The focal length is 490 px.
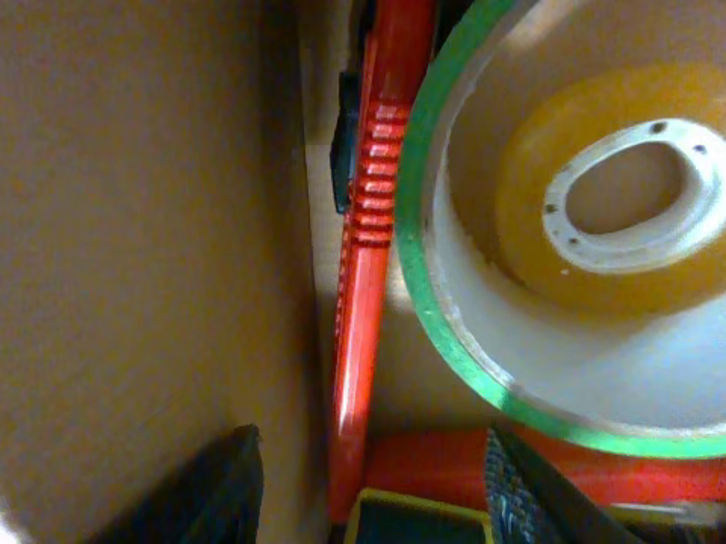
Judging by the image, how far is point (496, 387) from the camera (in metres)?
0.098

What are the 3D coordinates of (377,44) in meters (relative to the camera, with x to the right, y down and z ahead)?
(0.003, -0.039, 0.084)

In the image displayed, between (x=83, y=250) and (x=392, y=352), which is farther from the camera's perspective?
(x=392, y=352)

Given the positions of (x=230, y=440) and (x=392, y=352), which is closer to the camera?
(x=230, y=440)

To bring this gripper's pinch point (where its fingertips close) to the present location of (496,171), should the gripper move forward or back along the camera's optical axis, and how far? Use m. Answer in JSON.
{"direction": "forward", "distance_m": 0.023}

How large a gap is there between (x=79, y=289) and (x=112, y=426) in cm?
1.7

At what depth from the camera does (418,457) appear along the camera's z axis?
14.0 cm

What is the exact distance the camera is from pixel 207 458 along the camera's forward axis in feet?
0.268

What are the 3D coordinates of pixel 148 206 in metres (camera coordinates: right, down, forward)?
(-0.027, -0.008, 0.063)

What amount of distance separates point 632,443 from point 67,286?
0.097 meters

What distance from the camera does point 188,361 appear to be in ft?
0.239

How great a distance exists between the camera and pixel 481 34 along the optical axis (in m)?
0.074

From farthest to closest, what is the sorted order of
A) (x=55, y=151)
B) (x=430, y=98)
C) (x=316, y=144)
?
(x=316, y=144) → (x=430, y=98) → (x=55, y=151)

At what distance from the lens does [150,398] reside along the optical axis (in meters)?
0.064

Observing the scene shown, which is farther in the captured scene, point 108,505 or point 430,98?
point 430,98

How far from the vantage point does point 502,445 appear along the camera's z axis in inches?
3.29

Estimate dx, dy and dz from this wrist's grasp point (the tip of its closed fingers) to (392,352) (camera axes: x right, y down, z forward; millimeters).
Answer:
(6, -12, 40)

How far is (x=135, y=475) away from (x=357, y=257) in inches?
2.16

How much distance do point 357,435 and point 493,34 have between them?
9.3cm

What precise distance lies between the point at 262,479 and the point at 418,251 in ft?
0.181

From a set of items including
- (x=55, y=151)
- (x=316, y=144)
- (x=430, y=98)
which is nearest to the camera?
(x=55, y=151)

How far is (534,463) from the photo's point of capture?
7.5cm

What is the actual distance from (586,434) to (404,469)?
5.7cm

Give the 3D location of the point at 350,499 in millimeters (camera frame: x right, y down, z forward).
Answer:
(-3, 61, 132)

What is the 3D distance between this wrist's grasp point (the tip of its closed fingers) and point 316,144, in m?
0.070

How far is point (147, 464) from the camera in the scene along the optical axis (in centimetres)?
6.5
